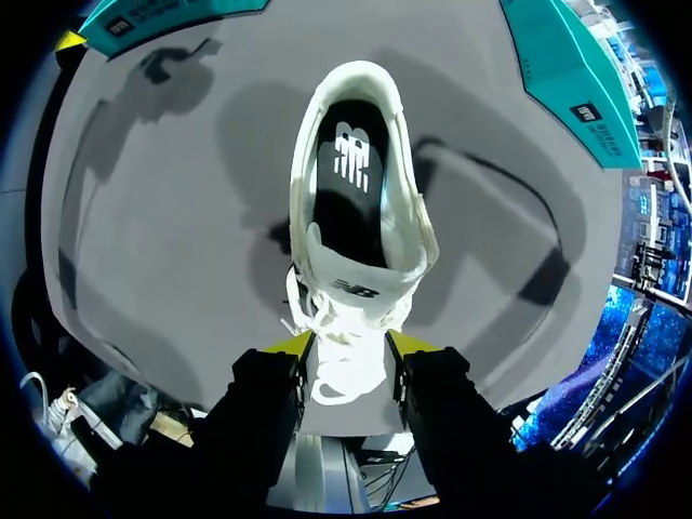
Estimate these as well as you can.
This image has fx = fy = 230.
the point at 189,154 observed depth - 8in
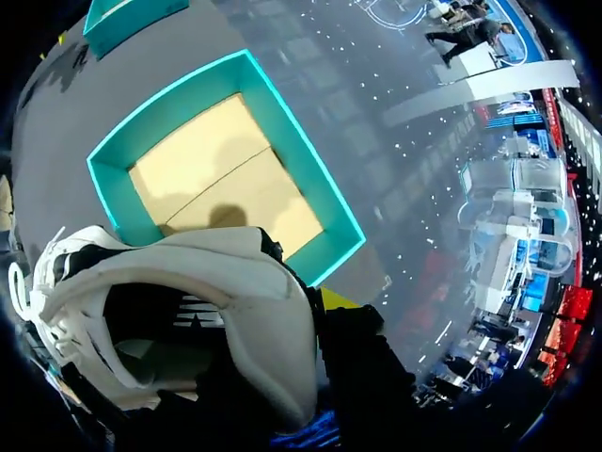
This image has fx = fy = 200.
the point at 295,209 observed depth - 16in
